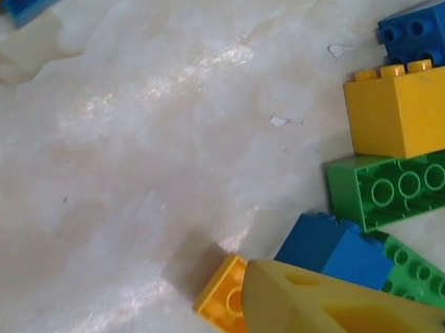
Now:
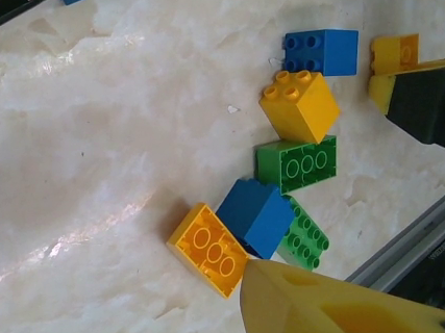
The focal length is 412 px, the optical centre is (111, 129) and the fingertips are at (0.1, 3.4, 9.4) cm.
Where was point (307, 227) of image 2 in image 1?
[426, 278]
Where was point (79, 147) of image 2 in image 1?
[60, 191]
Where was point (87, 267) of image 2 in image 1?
out of view
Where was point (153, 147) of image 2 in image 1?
[163, 182]
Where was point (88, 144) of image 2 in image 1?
[70, 187]
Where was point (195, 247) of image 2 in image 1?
[230, 313]
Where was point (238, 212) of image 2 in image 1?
[302, 260]
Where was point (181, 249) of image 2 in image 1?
[207, 317]
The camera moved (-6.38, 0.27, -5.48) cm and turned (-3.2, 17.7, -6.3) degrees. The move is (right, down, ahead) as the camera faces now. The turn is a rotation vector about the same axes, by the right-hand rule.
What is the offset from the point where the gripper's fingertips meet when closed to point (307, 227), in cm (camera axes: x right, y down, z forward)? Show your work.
In image 1: (426, 278)
Lens distortion: small
With the camera's turn undone = (426, 278) rotated by (3.2, -17.7, 6.3) degrees = (242, 254)
Shift in x = 242 - 307 = -65 px
Pixels from centre = 242 - 111 = 131 px
Depth = (focal length * move right - pixels from centre * move ahead) / shift = (412 * (-6.38) - 131 * (-5.48)) / (-65) = (-2628.56 - (-717.88)) / (-65) = -1910.68 / (-65) = 29.4 cm
Right of the camera ~ 14.1 cm
Down from the camera ~ 7.1 cm
From the fingertips = (right, down, depth) - fingertips = (14.1, 7.1, 29.4) - (0.1, 3.4, 9.4) = (14.0, 3.7, 20.0) cm
Between the fingers? no
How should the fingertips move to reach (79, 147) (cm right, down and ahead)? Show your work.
In image 1: (60, 191)
Lens distortion: small
With the camera's turn undone = (60, 191) rotated by (3.2, -17.7, 6.3) degrees = (-84, 158)
Shift in x = -84 - 79 = -163 px
Pixels from centre = -84 - 111 = -195 px
Depth = (focal length * move right - pixels from centre * move ahead) / shift = (412 * (-6.38) - (-195) * (-5.48)) / (-163) = (-2628.56 - 1068.6) / (-163) = -3697.16 / (-163) = 22.7 cm
Right of the camera = (x - centre x) * depth / focal length = (79 - 111) * 22.7 / 412 = -1.8 cm
Down from the camera = (y - centre y) * depth / focal length = (147 - 129) * 22.7 / 412 = 1.0 cm
From the fingertips = (right, down, depth) - fingertips = (-1.8, 1.0, 22.7) - (0.1, 3.4, 9.4) = (-1.9, -2.4, 13.3) cm
Between the fingers? no
